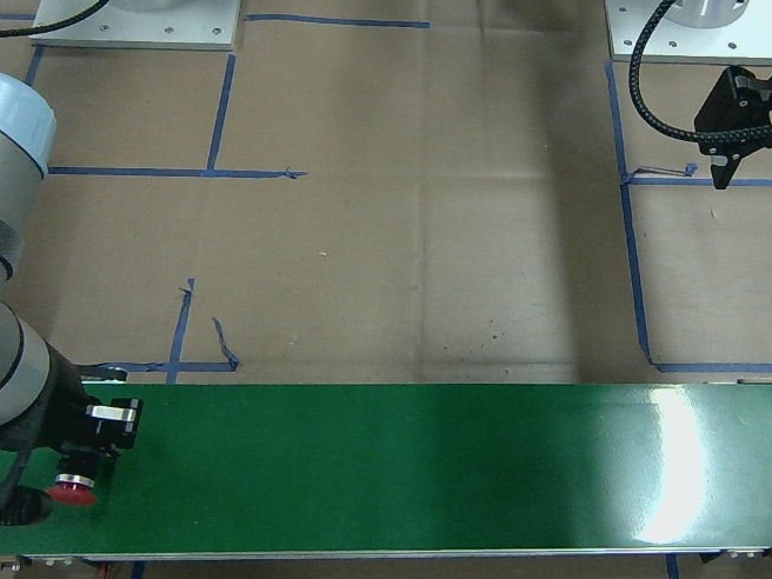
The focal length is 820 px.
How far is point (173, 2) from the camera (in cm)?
106.7
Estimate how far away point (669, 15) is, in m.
1.098
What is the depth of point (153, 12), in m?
1.059
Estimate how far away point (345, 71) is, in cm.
104.2
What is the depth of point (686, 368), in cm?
86.6
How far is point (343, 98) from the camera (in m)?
1.028
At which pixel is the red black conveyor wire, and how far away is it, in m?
(102, 570), 0.733 m
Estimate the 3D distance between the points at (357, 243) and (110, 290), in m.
0.268
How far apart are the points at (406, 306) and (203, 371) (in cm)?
21.9
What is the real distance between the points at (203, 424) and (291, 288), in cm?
19.5
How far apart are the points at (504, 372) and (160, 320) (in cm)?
36.7
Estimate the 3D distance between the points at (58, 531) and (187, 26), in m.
0.639
